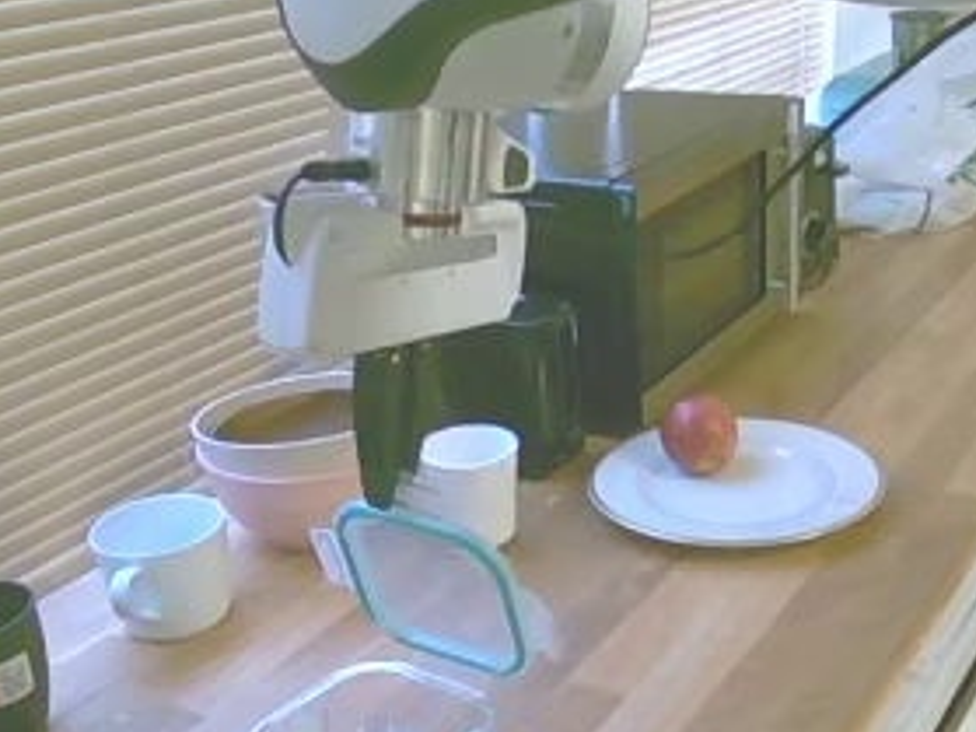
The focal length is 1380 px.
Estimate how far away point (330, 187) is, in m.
0.690
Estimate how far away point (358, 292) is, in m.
0.706
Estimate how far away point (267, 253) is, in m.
0.682
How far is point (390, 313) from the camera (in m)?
0.733
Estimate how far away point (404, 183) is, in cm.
70.3
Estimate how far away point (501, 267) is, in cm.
81.6
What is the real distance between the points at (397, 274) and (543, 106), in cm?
13.0
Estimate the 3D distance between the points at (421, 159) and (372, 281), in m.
0.067
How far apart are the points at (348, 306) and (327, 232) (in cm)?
4.3
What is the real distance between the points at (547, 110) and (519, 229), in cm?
15.8
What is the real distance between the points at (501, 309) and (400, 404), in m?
0.098
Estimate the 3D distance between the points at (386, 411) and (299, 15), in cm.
24.3
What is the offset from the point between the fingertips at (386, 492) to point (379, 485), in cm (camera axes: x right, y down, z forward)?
-0.3, -0.4, -1.0
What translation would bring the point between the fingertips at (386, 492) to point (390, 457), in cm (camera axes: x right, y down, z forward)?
0.5, -1.9, -2.4
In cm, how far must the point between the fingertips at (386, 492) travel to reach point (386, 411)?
5.8
